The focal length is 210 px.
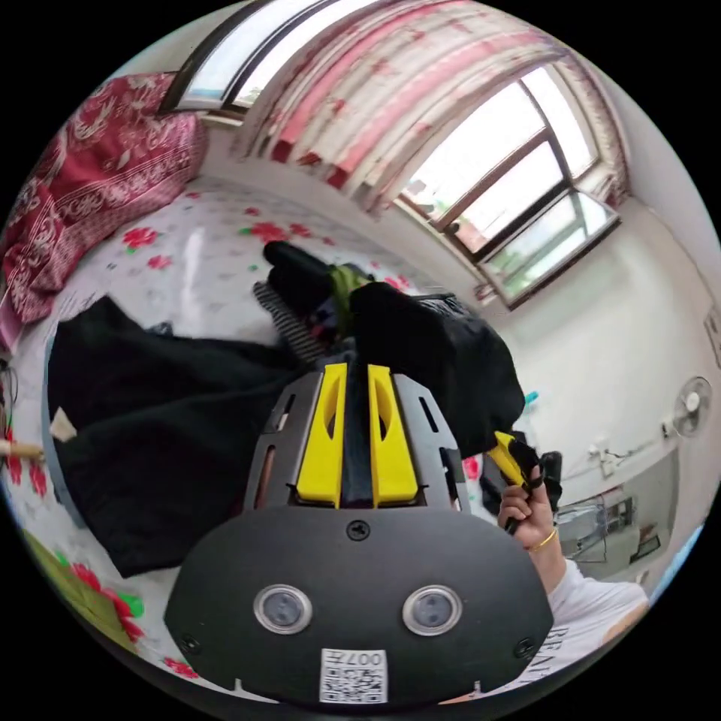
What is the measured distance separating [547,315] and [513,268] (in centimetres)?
60.0

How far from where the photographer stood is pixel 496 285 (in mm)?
1763

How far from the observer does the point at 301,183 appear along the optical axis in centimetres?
94.7

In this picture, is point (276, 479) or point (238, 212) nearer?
point (276, 479)

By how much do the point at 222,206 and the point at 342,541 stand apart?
4.075ft

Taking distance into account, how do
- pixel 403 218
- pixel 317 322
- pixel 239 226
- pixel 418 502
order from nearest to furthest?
pixel 418 502, pixel 317 322, pixel 239 226, pixel 403 218

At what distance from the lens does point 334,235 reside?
115.8 centimetres

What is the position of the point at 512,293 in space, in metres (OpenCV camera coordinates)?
(1.435, -0.707, 1.659)

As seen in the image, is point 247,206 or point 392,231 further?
point 392,231

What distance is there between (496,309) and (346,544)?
2677 mm

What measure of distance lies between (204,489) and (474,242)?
253.6 centimetres

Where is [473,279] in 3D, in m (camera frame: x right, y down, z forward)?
(1.106, -0.882, 1.849)

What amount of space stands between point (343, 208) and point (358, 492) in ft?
4.902

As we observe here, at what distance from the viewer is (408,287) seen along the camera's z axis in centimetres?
146.5

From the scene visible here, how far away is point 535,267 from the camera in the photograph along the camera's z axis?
57.76 inches

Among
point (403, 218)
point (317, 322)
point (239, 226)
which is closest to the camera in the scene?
point (317, 322)

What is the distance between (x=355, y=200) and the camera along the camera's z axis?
1.098 metres

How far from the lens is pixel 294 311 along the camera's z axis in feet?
1.189

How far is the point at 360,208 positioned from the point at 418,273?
30.06 inches

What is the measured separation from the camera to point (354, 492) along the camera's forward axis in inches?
11.04

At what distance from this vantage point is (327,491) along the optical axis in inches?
2.38

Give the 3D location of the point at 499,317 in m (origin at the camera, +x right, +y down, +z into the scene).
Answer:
(1.560, -0.566, 2.082)
